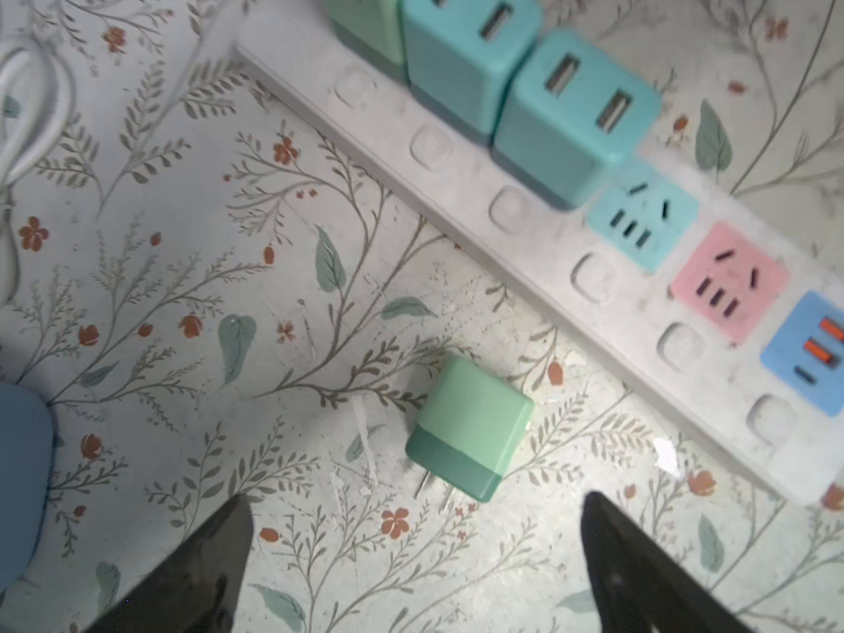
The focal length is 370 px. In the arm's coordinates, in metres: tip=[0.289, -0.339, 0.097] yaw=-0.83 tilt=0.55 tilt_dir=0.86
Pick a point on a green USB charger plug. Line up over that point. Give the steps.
Green USB charger plug: pixel (475, 414)
Where the gripper would land: (423, 447)
Offset right in the picture ≈ 0.021 m
Offset up in the picture ≈ 0.013 m
Picture right, in the arm's axes = (cos(yaw), sin(yaw)) = (cos(-0.83), sin(-0.83)) = (0.675, -0.738)
Picture up, in the arm's axes = (-sin(yaw), cos(yaw)) = (0.738, 0.675)
Move = offset right * picture right + offset up * picture up = 0.021 * (0.675, -0.738) + 0.013 * (0.738, 0.675) = (0.024, -0.007) m
Target = tip + move = (0.289, -0.339) + (0.024, -0.007) = (0.313, -0.346) m
Distance to move = sqrt(0.024^2 + (-0.007)^2) = 0.025 m
Lined up before moving (within 0.02 m)? 0.025 >= 0.02, so no
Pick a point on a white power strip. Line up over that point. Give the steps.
White power strip: pixel (702, 377)
Where the gripper would land: (423, 447)
Offset right in the picture ≈ 0.110 m
Offset up in the picture ≈ 0.027 m
Picture right, in the arm's axes = (cos(yaw), sin(yaw)) = (cos(-0.83), sin(-0.83)) = (0.675, -0.738)
Picture up, in the arm's axes = (-sin(yaw), cos(yaw)) = (0.738, 0.675)
Move = offset right * picture right + offset up * picture up = 0.110 * (0.675, -0.738) + 0.027 * (0.738, 0.675) = (0.094, -0.063) m
Target = tip + move = (0.289, -0.339) + (0.094, -0.063) = (0.383, -0.402) m
Distance to move = sqrt(0.094^2 + (-0.063)^2) = 0.113 m
Lined up before moving (within 0.02 m)? 0.113 >= 0.02, so no
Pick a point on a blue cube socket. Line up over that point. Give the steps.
Blue cube socket: pixel (471, 18)
Where the gripper would land: (423, 447)
Offset right in the picture ≈ 0.017 m
Offset up in the picture ≈ 0.132 m
Picture right, in the arm's axes = (cos(yaw), sin(yaw)) = (cos(-0.83), sin(-0.83)) = (0.675, -0.738)
Picture up, in the arm's axes = (-sin(yaw), cos(yaw)) = (0.738, 0.675)
Move = offset right * picture right + offset up * picture up = 0.017 * (0.675, -0.738) + 0.132 * (0.738, 0.675) = (0.109, 0.077) m
Target = tip + move = (0.289, -0.339) + (0.109, 0.077) = (0.398, -0.262) m
Distance to move = sqrt(0.109^2 + 0.077^2) = 0.133 m
Lined up before moving (within 0.02 m)? 0.133 >= 0.02, so no
